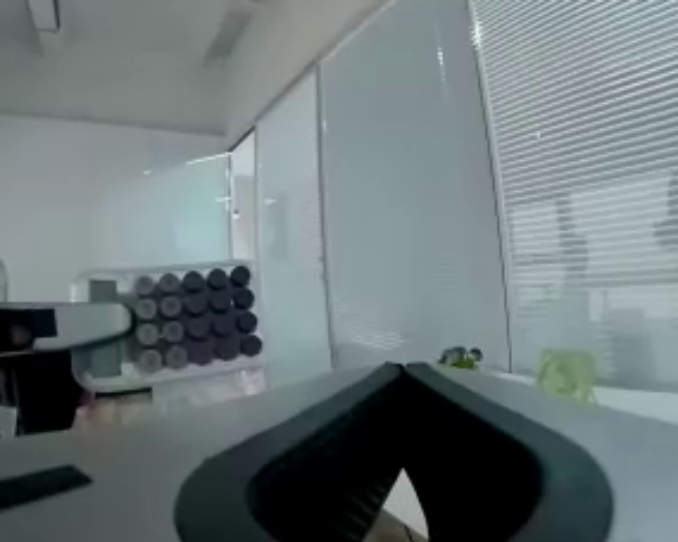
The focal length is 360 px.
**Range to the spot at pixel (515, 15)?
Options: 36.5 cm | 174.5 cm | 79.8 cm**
79.8 cm

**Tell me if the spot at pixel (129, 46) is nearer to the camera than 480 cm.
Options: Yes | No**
Yes

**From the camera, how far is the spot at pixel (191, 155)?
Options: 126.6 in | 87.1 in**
126.6 in

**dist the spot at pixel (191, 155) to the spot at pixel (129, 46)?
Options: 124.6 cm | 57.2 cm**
124.6 cm

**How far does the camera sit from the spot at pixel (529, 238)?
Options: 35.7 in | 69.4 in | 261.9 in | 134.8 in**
35.7 in

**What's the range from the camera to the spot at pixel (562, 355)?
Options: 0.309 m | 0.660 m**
0.660 m

